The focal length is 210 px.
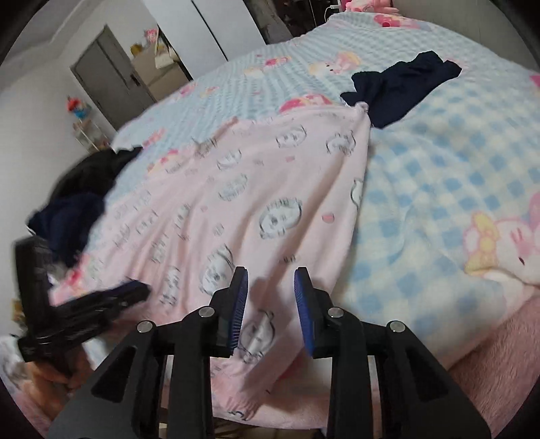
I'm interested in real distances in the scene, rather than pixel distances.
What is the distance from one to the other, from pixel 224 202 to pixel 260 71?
0.645 meters

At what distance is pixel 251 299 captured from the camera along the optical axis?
4.99 inches

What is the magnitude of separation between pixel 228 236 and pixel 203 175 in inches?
5.71

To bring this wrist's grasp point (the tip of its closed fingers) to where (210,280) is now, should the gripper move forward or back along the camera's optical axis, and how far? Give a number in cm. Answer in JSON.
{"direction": "forward", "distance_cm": 4.4}

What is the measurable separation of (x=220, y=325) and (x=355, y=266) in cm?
10.1

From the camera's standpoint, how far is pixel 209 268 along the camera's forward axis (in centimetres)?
18.0

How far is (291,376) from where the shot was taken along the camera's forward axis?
0.108 m

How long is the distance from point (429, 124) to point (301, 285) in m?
0.202

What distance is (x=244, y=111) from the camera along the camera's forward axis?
1.315ft

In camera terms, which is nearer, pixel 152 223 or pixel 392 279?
pixel 392 279

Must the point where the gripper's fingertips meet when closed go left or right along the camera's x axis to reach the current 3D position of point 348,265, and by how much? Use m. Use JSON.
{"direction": "right", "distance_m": 0.055}

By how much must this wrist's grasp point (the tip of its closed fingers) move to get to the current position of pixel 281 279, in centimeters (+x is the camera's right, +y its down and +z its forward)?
(0.8, 0.4, 1.1)

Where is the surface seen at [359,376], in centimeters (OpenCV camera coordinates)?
(2.7, 4.6, 4.5)

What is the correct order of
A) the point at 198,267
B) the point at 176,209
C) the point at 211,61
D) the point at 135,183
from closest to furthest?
the point at 198,267 → the point at 176,209 → the point at 135,183 → the point at 211,61

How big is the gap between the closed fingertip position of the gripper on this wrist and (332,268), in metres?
0.044

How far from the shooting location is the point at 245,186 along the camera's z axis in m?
0.228

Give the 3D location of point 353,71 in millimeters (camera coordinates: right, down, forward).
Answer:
(185, -323, 334)

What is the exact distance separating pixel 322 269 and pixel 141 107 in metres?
3.036

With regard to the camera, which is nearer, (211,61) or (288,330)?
(288,330)

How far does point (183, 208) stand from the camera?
0.870 feet

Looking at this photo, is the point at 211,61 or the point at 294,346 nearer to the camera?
the point at 294,346

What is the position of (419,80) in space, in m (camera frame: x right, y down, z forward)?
(0.214, -0.199, 0.182)

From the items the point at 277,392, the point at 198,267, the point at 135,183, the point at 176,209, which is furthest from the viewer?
the point at 135,183

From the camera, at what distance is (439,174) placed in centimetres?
13.1

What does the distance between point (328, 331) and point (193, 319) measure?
0.053 m

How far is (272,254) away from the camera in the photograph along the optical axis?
0.154 metres

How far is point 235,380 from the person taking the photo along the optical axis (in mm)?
99
